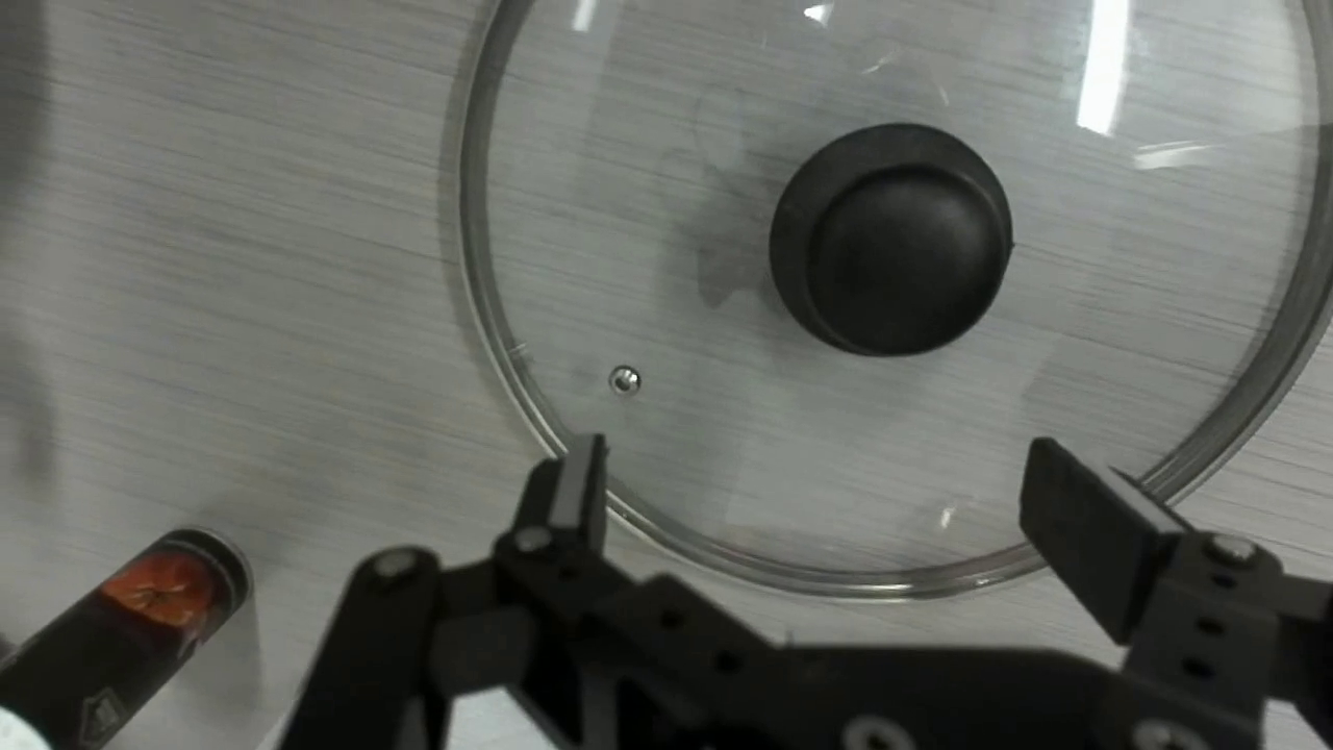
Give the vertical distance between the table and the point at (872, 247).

56 millimeters

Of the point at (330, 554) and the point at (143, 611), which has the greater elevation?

the point at (143, 611)

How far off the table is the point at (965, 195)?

56 millimeters

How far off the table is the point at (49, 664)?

76 millimeters

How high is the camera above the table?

238 millimeters

